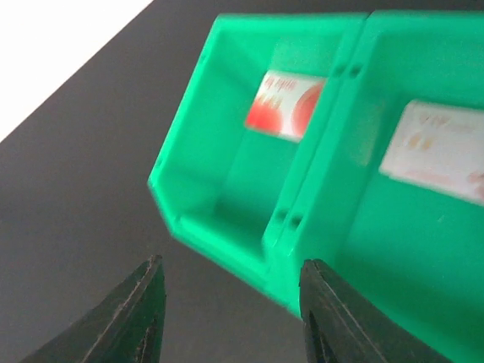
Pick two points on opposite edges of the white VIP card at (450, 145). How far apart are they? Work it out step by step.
True size ≈ 5.6 cm
Opposite edges: (437, 190), (461, 108)
Apparent size = √((461 − 437)² + (190 − 108)²) = 85 px
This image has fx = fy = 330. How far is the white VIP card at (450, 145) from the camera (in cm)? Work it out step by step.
Depth = focal length × true size / apparent size = 330 × 5.6 / 85 = 21.7 cm
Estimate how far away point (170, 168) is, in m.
0.253
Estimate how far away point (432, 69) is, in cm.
19.4
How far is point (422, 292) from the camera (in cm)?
19.8
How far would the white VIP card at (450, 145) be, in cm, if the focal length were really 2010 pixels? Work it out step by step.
Depth = focal length × true size / apparent size = 2010 × 5.6 / 85 = 132.4 cm
